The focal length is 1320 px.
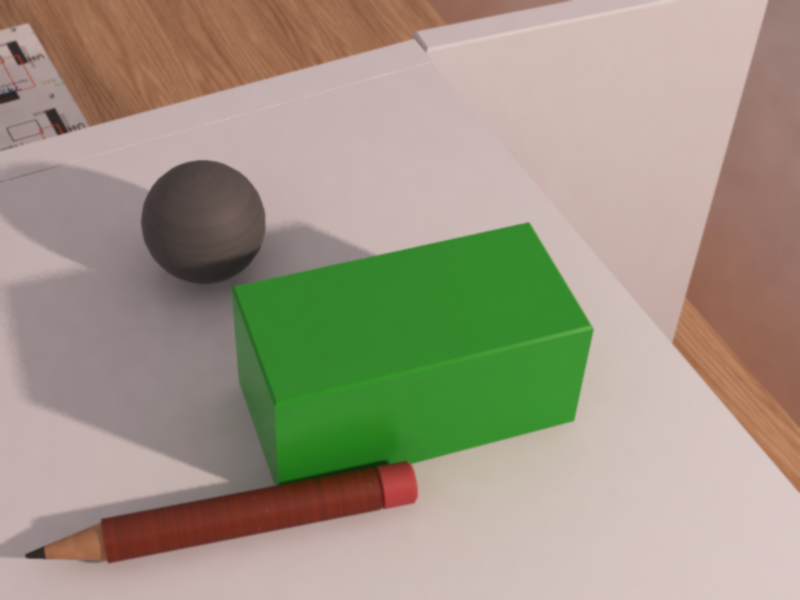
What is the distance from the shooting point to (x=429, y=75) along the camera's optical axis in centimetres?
51.7

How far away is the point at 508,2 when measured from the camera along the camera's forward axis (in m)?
1.380

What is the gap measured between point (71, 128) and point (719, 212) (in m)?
0.648

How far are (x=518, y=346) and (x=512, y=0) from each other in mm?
1061

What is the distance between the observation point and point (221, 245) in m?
0.409

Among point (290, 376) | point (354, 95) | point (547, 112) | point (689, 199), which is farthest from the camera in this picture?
point (689, 199)

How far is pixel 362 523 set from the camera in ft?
1.222

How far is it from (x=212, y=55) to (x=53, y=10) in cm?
17.0

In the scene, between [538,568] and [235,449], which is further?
[235,449]

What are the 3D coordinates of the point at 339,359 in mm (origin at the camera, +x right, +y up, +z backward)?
(-16, -16, -357)

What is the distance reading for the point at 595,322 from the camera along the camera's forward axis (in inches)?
16.89

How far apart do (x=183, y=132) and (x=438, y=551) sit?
0.200m

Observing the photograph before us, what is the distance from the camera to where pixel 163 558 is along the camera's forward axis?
0.362m

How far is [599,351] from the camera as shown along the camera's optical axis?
0.421 metres

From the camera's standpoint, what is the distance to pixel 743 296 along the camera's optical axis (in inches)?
45.40

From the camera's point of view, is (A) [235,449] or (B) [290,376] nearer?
(B) [290,376]

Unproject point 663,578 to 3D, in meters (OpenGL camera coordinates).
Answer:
(0.073, -0.077, -0.364)
